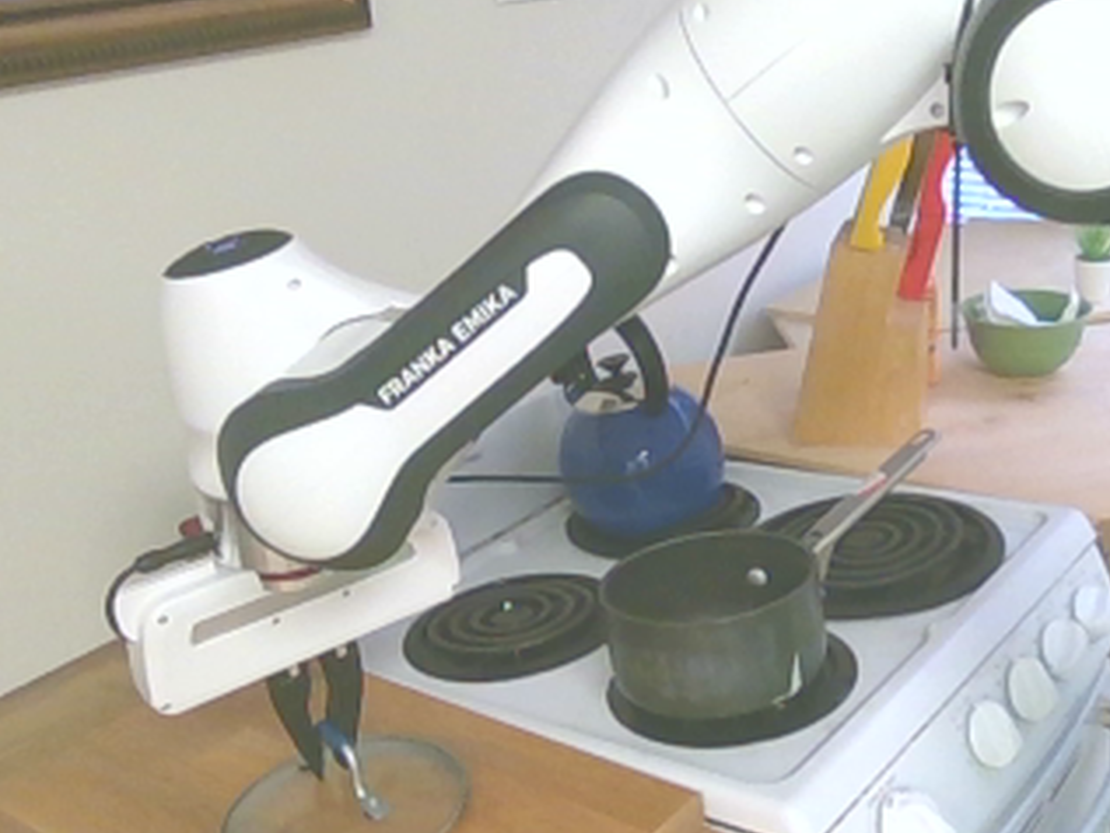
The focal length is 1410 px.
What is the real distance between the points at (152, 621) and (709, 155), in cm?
41.1
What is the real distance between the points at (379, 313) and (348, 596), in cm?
19.9
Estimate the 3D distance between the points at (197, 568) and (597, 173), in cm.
35.7
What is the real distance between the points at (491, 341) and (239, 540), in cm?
24.8
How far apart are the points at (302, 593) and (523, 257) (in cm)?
32.1
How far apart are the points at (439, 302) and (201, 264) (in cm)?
18.0
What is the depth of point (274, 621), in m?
0.825
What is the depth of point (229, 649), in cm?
81.3
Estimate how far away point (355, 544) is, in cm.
66.5
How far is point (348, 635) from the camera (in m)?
0.863
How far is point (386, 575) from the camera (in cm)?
86.4
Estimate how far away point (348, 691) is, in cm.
88.6
